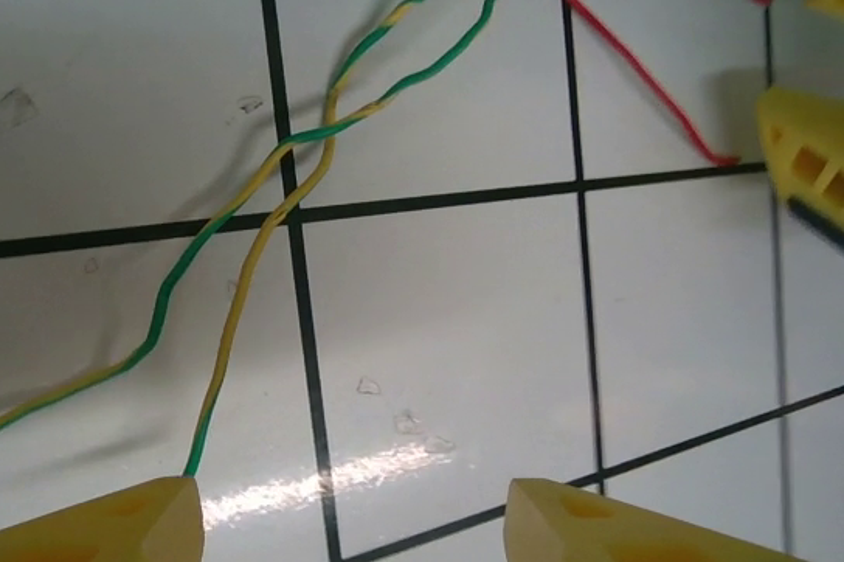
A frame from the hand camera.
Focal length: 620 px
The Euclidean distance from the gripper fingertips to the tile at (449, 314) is 3.9 in.
